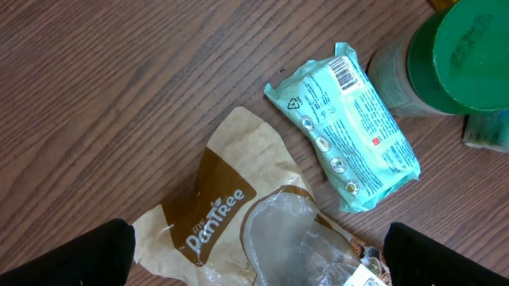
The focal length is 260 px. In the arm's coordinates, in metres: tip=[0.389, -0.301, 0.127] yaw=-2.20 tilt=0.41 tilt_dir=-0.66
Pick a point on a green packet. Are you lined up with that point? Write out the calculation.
Green packet: at (328, 98)
Spot straight below the gripper: (252, 182)
Error right in the picture: about 0.057 m
Error up in the picture: about 0.064 m
Picture right, in the arm's axes = (cos(yaw), sin(yaw)) = (cos(-2.20), sin(-2.20)) = (-0.589, -0.808)
Picture up, in the arm's axes = (-sin(yaw), cos(yaw)) = (0.808, -0.589)
Move = error right * picture right + error up * picture up = 0.057 * (-0.589, -0.808) + 0.064 * (0.808, -0.589) = (0.018, -0.084) m
Target = tip + move = (0.389, -0.301) + (0.018, -0.084) = (0.407, -0.385) m
Distance to move = sqrt(0.018^2 + (-0.084)^2) = 0.086 m
Lined up (within 0.02 m)? 0.086 >= 0.02, so no
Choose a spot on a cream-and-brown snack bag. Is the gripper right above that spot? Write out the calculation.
Cream-and-brown snack bag: at (248, 234)
Spot straight below the gripper: (252, 182)
Error right in the picture: about -0.002 m
Error up in the picture: about -0.045 m
Picture right, in the arm's axes = (cos(yaw), sin(yaw)) = (cos(-2.20), sin(-2.20)) = (-0.589, -0.808)
Picture up, in the arm's axes = (-sin(yaw), cos(yaw)) = (0.808, -0.589)
Move = error right * picture right + error up * picture up = -0.002 * (-0.589, -0.808) + (-0.045) * (0.808, -0.589) = (-0.035, 0.028) m
Target = tip + move = (0.389, -0.301) + (-0.035, 0.028) = (0.354, -0.273) m
Distance to move = sqrt((-0.035)^2 + 0.028^2) = 0.045 m
Lined up (within 0.02 m)? 0.045 >= 0.02, so no
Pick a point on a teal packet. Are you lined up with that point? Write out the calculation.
Teal packet: at (487, 131)
Spot straight below the gripper: (252, 182)
Error right in the picture: about 0.188 m
Error up in the picture: about 0.041 m
Picture right, in the arm's axes = (cos(yaw), sin(yaw)) = (cos(-2.20), sin(-2.20)) = (-0.589, -0.808)
Picture up, in the arm's axes = (-sin(yaw), cos(yaw)) = (0.808, -0.589)
Move = error right * picture right + error up * picture up = 0.188 * (-0.589, -0.808) + 0.041 * (0.808, -0.589) = (-0.078, -0.176) m
Target = tip + move = (0.389, -0.301) + (-0.078, -0.176) = (0.311, -0.477) m
Distance to move = sqrt((-0.078)^2 + (-0.176)^2) = 0.193 m
Lined up (within 0.02 m)? 0.193 >= 0.02, so no
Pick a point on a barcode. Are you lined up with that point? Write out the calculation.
Barcode: at (339, 64)
Spot straight below the gripper: (252, 182)
Error right in the picture: about 0.067 m
Error up in the picture: about 0.092 m
Picture right, in the arm's axes = (cos(yaw), sin(yaw)) = (cos(-2.20), sin(-2.20)) = (-0.589, -0.808)
Picture up, in the arm's axes = (-sin(yaw), cos(yaw)) = (0.808, -0.589)
Move = error right * picture right + error up * picture up = 0.067 * (-0.589, -0.808) + 0.092 * (0.808, -0.589) = (0.035, -0.108) m
Target = tip + move = (0.389, -0.301) + (0.035, -0.108) = (0.424, -0.409) m
Distance to move = sqrt(0.035^2 + (-0.108)^2) = 0.114 m
Lined up (within 0.02 m)? 0.114 >= 0.02, so no
